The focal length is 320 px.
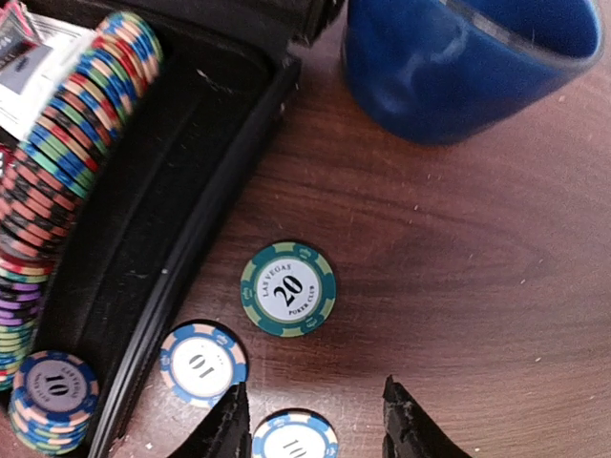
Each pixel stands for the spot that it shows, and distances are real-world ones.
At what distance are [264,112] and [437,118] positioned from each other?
63 millimetres

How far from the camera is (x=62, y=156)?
9.5 cm

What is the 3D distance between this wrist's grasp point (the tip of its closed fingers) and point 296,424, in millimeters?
50

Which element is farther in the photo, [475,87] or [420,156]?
[420,156]

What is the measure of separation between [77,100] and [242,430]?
128mm

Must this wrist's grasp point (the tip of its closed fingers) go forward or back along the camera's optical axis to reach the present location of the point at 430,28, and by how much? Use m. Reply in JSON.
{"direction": "back", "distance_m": 0.023}

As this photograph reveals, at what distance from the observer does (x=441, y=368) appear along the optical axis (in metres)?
0.136

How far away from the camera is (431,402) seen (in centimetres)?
13.4

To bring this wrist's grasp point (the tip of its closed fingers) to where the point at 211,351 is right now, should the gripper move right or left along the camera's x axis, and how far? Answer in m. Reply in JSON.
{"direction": "left", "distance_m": 0.044}

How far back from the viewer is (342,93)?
144 millimetres

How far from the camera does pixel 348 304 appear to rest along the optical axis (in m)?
0.136

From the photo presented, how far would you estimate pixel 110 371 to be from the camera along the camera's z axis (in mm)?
119

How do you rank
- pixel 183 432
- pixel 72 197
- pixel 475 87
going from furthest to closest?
1. pixel 183 432
2. pixel 72 197
3. pixel 475 87

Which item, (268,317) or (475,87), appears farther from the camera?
(268,317)

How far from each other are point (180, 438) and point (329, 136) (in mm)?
160

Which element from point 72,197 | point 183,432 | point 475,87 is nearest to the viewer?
point 475,87

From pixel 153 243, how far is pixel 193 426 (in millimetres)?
88

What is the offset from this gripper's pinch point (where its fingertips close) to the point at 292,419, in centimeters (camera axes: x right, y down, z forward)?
(-1.0, 3.2, 3.6)

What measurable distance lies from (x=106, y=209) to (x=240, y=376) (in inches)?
3.64

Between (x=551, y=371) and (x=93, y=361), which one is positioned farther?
(x=551, y=371)

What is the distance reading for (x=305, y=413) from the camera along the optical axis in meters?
0.129

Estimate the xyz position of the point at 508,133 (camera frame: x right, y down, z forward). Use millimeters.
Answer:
(108, -51, 149)

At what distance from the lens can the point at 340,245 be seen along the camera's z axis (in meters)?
0.138

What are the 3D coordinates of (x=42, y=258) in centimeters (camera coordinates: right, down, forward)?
(-10.7, 1.3, 9.9)

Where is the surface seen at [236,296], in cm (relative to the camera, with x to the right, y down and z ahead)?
(-3.1, 2.9, 13.3)

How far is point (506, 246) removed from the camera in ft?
0.470

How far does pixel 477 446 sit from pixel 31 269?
23.1 cm
